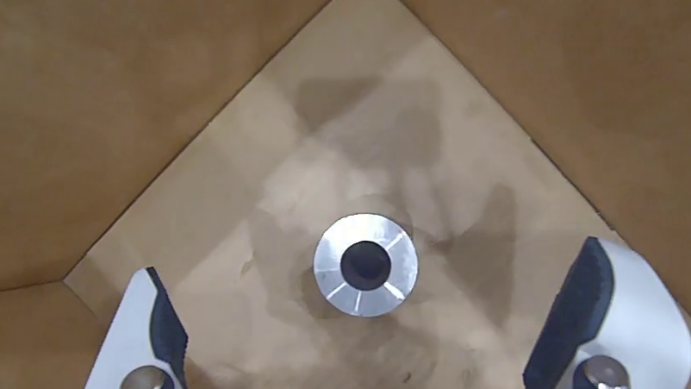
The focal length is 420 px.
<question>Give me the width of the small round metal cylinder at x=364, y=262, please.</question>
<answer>38 millimeters</answer>
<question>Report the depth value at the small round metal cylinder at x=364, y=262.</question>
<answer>159 millimeters</answer>
